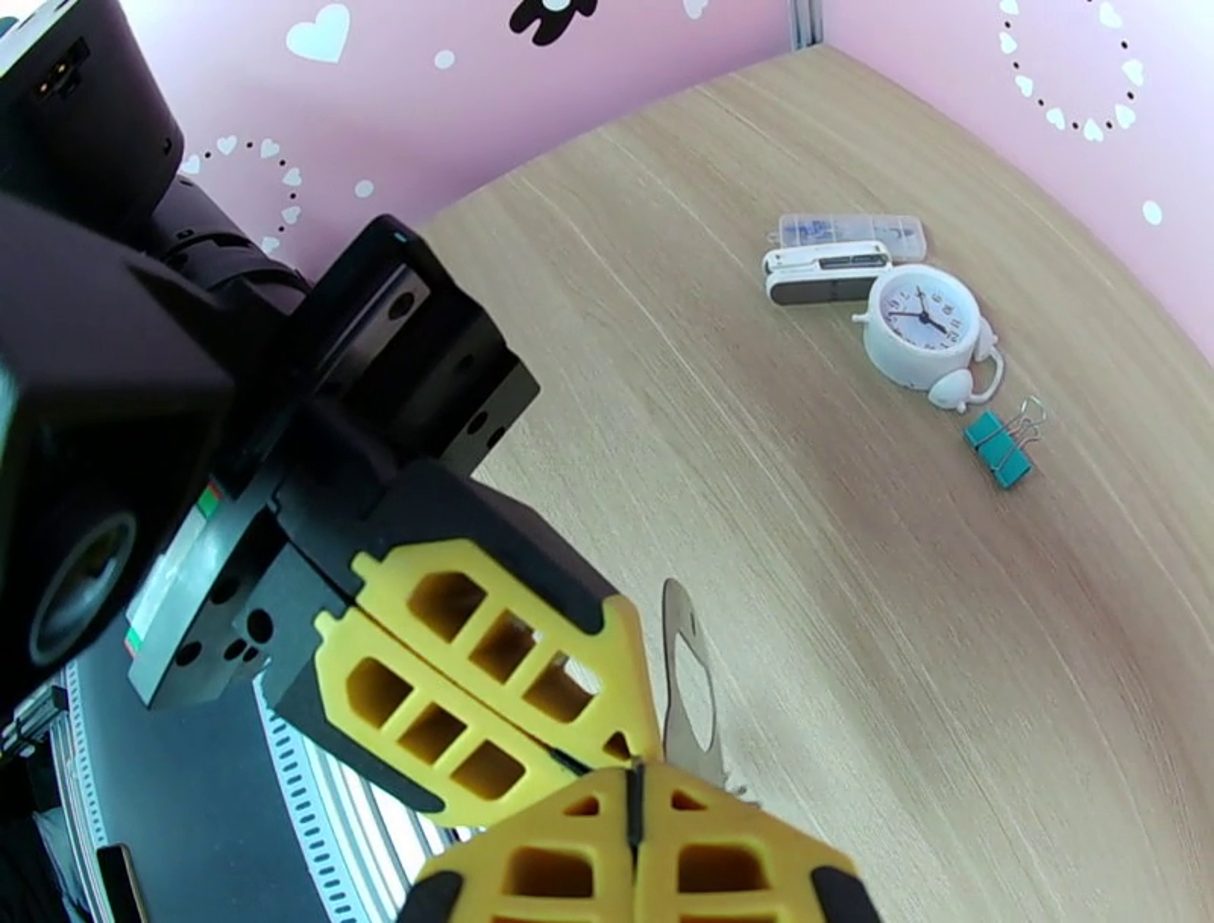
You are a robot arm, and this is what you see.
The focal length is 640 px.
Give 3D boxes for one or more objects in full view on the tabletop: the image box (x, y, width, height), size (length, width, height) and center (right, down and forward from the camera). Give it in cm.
1. teal binder clip: [964, 396, 82, 93]; [7.9, 5.0, 2.0]; [28.6, -2.0, 37.4] cm
2. white alarm clock: [853, 264, 152, 149]; [11.0, 9.4, 4.1]; [23.6, -9.0, 40.9] cm

